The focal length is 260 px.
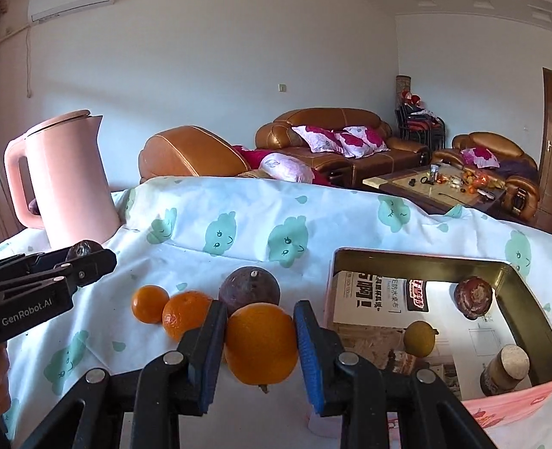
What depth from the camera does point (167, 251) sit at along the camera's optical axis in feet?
1.050

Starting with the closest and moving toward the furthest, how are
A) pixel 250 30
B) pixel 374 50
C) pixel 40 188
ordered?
pixel 40 188
pixel 250 30
pixel 374 50

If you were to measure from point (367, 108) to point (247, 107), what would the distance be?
6.347 ft

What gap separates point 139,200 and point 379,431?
0.433 metres

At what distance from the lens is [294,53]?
2.562 m

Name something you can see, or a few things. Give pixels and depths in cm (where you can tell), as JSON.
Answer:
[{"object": "purple passion fruit", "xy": [251, 288], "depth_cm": 19.1}, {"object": "smaller orange", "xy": [149, 303], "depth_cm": 20.1}, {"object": "white cloth", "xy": [298, 219], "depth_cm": 29.5}, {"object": "cork-topped jar", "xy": [506, 369]}, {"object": "pink box", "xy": [521, 399]}, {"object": "brown fruit", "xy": [472, 296], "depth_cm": 18.6}]

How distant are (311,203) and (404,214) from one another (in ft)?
0.360

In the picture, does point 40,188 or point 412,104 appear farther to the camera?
point 412,104

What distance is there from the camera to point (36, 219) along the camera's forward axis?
0.312m

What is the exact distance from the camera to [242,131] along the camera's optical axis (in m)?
2.568

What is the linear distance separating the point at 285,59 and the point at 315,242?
114.94 inches

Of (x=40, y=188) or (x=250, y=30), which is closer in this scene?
(x=40, y=188)

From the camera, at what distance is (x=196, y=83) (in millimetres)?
2122

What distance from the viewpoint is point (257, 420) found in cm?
13.3

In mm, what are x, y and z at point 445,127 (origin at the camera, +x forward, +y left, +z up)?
(3325, -2687, 1561)

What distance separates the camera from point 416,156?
9.477 feet

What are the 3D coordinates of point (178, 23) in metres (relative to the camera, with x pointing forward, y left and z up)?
(1.781, 0.852, 1.883)

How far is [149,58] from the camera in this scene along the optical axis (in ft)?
5.838
